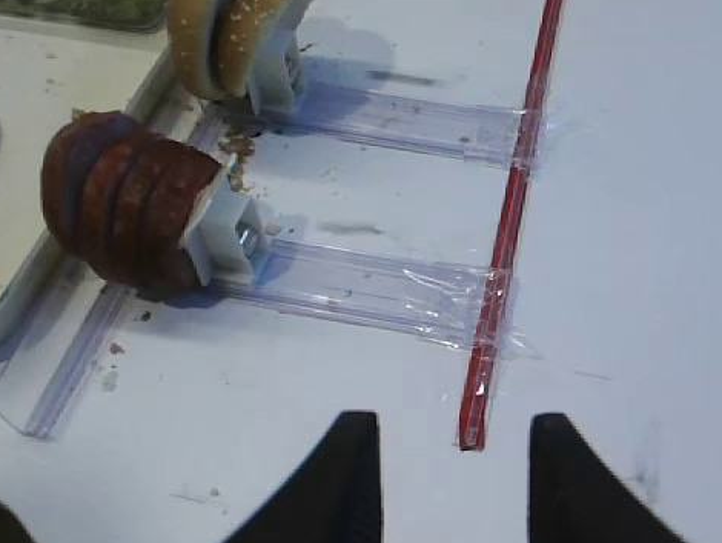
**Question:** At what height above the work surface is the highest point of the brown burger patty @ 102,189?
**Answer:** The top of the brown burger patty @ 102,189 is 6.5 centimetres above the work surface.

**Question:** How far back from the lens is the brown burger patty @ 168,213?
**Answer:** The brown burger patty @ 168,213 lies at roughly 29.4 centimetres from the camera.

